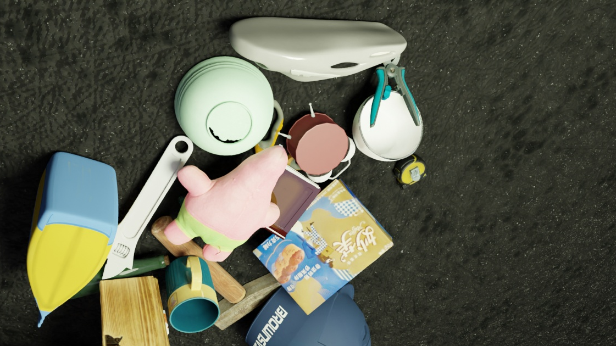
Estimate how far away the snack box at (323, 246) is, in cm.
92.0
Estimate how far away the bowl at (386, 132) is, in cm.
83.9
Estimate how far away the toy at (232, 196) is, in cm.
79.0
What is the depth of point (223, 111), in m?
0.70
